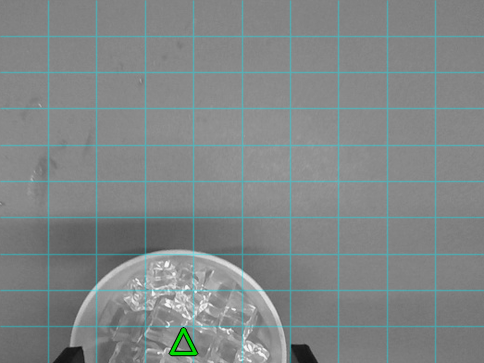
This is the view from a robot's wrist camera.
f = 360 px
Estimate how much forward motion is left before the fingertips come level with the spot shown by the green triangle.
In the gripper's forward direction, the gap from the tips to the spot shown by the green triangle measures 8.5 centimetres.
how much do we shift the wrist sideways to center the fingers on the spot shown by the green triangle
The left/right displacement of the spot shown by the green triangle relative to the tool tip is 0.8 centimetres left.
